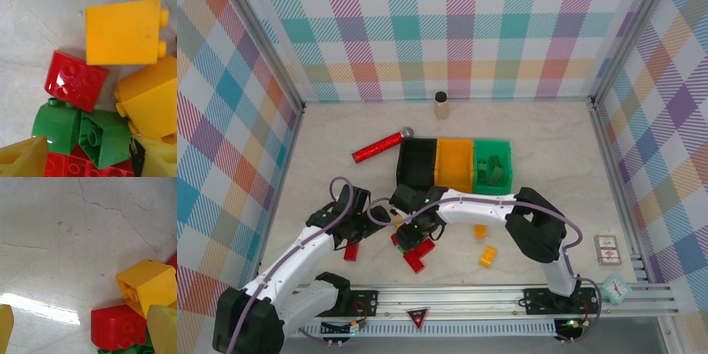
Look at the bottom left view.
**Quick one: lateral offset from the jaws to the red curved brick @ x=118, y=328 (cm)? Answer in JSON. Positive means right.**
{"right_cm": 3.4}

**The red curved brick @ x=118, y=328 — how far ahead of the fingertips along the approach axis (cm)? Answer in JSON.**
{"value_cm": 3.4}

